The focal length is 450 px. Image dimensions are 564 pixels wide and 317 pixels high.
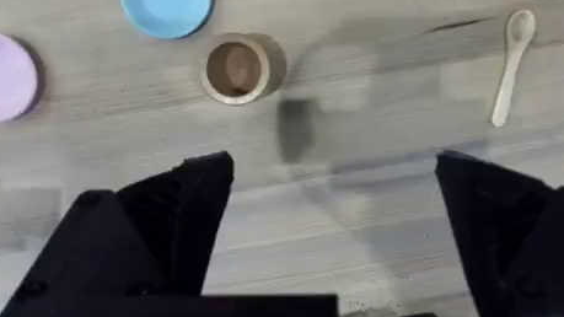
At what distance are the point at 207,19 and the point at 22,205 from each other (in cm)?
24.9

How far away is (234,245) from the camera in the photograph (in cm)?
45.0

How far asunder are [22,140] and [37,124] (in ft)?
0.068

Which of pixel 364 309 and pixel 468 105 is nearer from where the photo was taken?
pixel 468 105

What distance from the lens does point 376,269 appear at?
0.444 metres

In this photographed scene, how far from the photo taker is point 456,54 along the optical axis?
402mm

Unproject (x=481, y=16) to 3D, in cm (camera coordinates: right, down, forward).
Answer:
(18.5, -13.2, 39.4)

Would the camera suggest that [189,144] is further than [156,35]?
Yes

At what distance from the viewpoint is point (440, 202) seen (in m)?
0.428

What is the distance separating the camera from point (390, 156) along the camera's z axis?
423 mm

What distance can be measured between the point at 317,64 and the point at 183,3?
0.132 metres

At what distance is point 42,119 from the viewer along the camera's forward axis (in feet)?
1.446

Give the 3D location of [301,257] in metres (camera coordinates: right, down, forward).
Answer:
(0.020, 0.097, 0.447)

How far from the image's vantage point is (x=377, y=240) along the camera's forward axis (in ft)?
1.439

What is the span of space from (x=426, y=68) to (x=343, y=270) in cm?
21.3

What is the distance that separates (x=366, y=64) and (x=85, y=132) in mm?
269

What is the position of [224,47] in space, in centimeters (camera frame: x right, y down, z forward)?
(-4.6, -9.0, 36.6)

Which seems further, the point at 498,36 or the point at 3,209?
the point at 3,209

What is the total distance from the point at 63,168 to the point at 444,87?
0.366m

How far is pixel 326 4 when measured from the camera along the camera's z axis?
40.3cm

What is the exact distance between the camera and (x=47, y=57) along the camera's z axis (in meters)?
0.430
